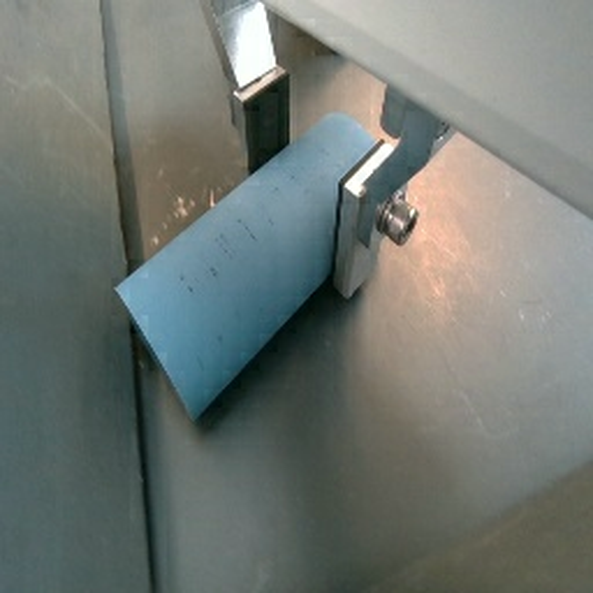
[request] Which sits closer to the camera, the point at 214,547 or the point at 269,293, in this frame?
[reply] the point at 214,547
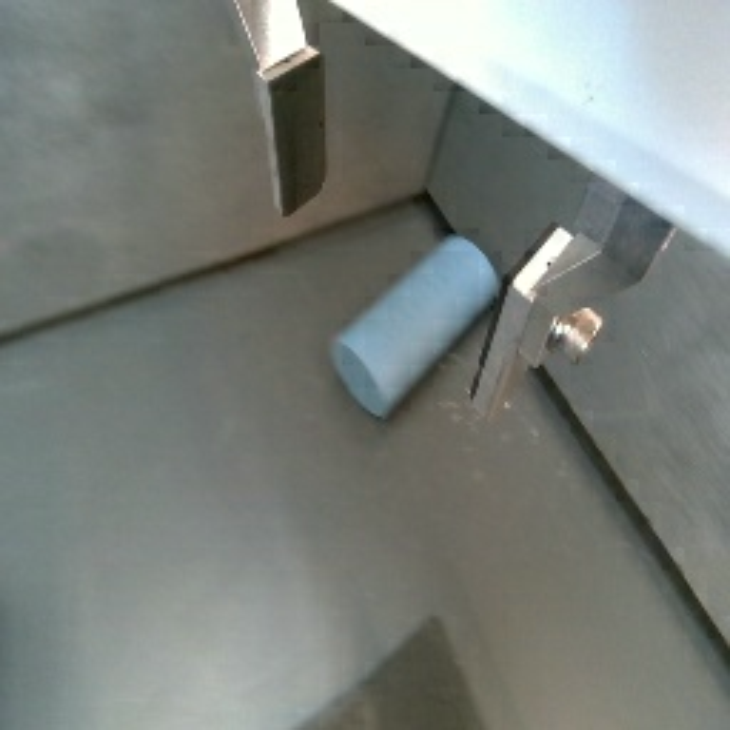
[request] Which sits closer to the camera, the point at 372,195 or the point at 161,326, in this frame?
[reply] the point at 161,326
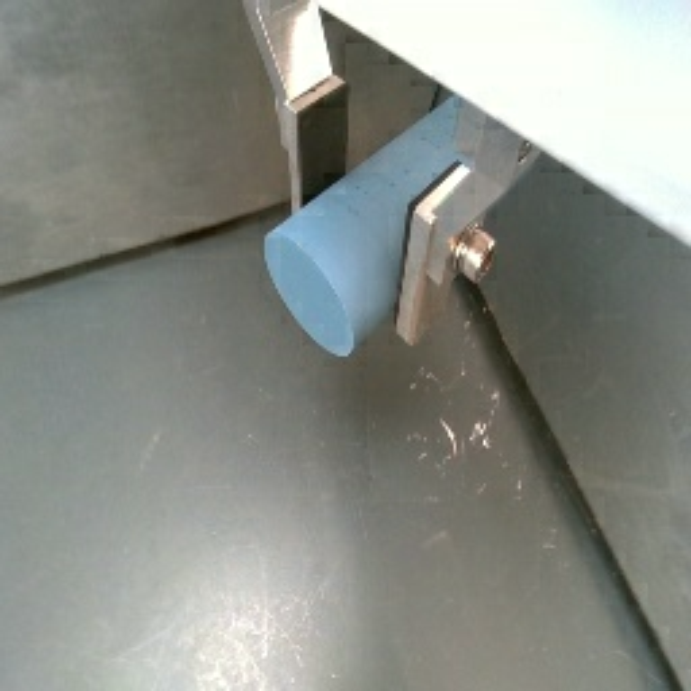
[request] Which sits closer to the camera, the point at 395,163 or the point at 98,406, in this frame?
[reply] the point at 395,163
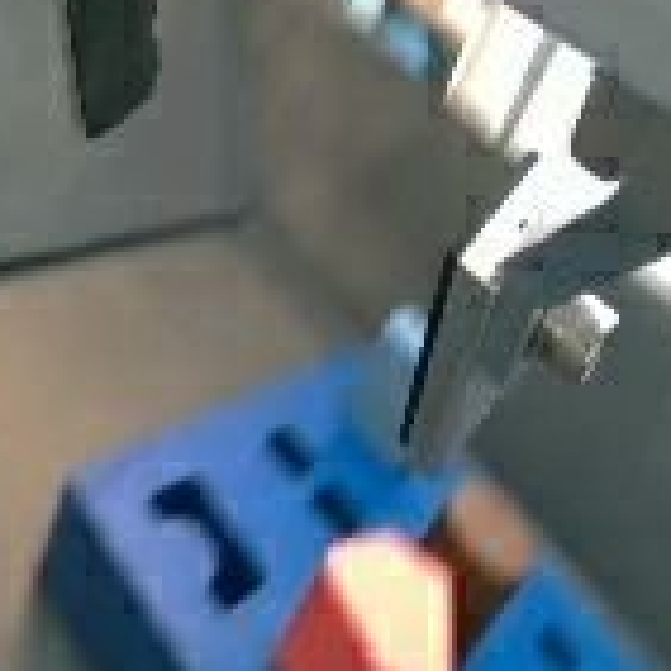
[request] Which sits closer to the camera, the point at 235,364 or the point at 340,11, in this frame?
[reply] the point at 235,364
